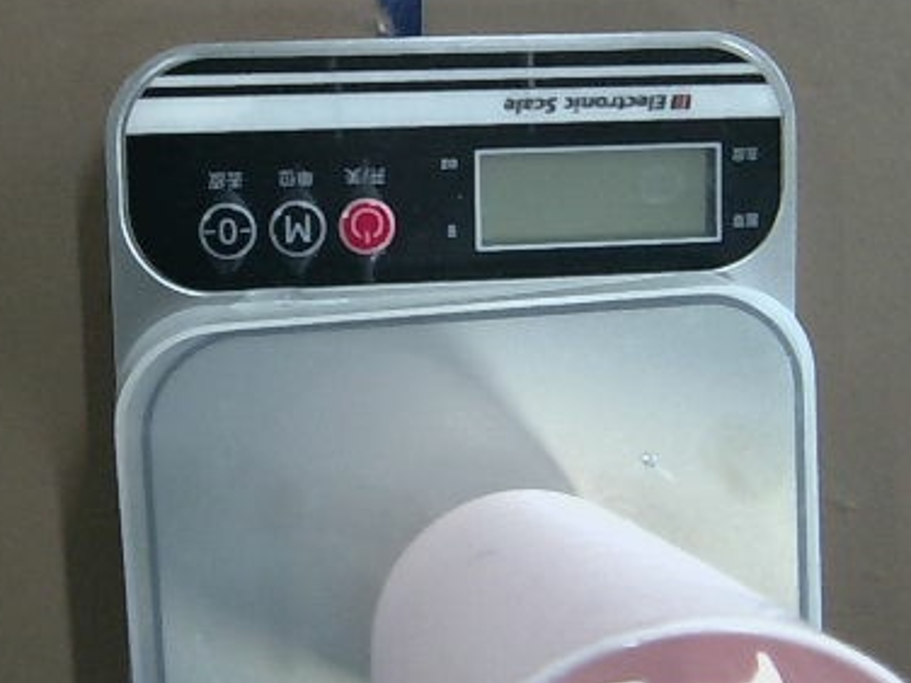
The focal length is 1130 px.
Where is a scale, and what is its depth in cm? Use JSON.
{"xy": [427, 274], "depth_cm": 23.9}
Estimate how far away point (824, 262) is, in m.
0.271
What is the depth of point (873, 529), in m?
0.278
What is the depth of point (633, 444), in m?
0.232
